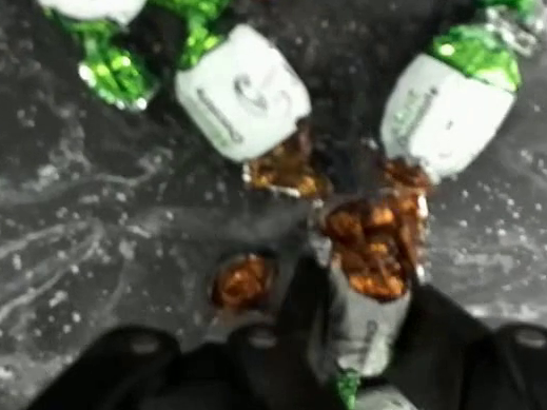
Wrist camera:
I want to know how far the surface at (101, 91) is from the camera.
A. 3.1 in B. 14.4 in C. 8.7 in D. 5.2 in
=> D.
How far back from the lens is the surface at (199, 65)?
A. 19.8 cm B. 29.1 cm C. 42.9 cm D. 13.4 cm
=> D.
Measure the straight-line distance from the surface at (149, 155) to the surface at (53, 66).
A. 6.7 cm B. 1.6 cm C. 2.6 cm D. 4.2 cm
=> C.
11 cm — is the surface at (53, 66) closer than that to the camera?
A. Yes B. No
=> B.
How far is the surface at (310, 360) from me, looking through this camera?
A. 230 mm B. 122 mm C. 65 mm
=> B.
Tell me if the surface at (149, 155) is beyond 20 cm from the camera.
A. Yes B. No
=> B.
